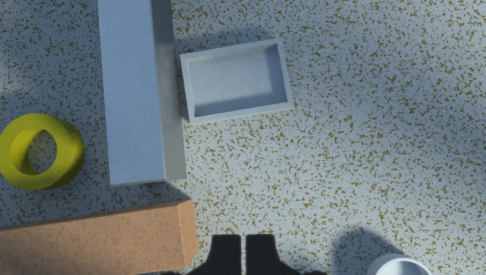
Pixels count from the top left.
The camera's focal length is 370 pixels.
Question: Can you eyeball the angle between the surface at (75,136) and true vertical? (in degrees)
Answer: 0 deg.

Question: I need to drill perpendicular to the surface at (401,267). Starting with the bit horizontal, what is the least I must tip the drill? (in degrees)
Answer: 90 deg.

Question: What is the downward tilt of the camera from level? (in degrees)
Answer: 84 deg.

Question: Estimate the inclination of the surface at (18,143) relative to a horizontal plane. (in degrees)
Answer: 90 deg.

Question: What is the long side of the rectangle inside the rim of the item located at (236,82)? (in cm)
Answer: 6.4 cm.

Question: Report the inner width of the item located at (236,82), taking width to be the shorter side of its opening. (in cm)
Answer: 4.2 cm.

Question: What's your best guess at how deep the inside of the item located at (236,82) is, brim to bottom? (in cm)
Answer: 0.8 cm.

